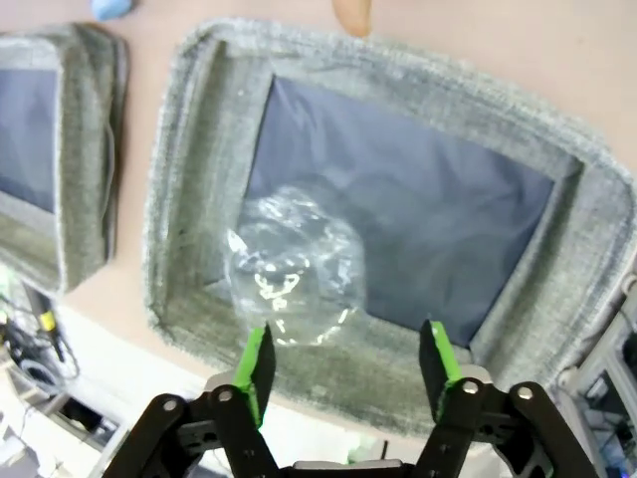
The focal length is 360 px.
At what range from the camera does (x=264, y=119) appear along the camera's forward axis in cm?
24.2

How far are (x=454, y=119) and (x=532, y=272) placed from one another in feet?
0.411

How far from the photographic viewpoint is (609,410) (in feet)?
3.478

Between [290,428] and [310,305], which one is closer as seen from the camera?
[310,305]

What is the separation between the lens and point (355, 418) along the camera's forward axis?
9.39 inches

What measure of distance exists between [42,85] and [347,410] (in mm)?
407

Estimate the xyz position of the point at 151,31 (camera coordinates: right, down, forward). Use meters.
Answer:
(-0.130, -0.171, 0.233)

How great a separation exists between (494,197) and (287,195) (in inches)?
5.82

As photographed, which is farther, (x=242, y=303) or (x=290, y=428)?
(x=290, y=428)

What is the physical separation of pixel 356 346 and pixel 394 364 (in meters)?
0.036

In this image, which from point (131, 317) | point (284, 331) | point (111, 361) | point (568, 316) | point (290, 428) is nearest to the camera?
point (568, 316)

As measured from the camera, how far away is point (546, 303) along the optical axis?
0.678ft

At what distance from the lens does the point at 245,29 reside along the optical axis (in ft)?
0.526

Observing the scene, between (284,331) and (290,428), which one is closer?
(284,331)

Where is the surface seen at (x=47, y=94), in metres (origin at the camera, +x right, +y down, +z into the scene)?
(-0.266, -0.151, 0.266)

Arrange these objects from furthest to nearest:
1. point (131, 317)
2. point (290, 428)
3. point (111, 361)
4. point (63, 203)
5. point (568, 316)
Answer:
point (111, 361) → point (290, 428) → point (131, 317) → point (63, 203) → point (568, 316)

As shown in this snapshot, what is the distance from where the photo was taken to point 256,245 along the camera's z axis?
0.935 feet

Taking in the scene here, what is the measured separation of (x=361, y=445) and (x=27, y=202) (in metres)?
0.608

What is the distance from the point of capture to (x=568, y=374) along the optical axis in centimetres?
124.7

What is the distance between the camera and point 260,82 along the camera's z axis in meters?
0.226

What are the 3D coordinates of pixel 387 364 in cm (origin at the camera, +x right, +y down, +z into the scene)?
(5.9, 9.8, 29.0)

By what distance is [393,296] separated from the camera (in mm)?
280

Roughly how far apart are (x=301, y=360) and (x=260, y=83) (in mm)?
206
